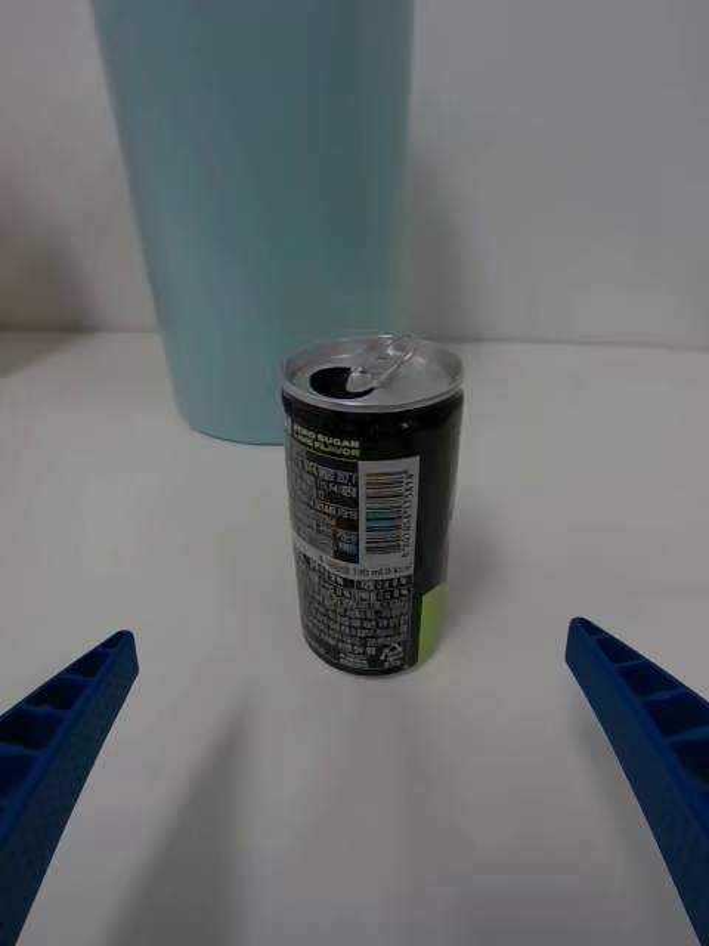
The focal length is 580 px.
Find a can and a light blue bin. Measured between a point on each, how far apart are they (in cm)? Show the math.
Can: pixel (372, 451), depth ≈ 15.1 cm
Light blue bin: pixel (266, 179), depth ≈ 26.1 cm
Gap across the image ≈ 13.5 cm
Depth gap = 26.1 − 15.1 = 11.0 cm
Straight-line distance = √(gap across the image² + depth gap²) = √(13.5² + 11.0²) = 17.4 cm
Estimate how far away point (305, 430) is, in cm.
15.6
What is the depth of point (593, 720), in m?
0.182
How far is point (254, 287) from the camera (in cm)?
28.7
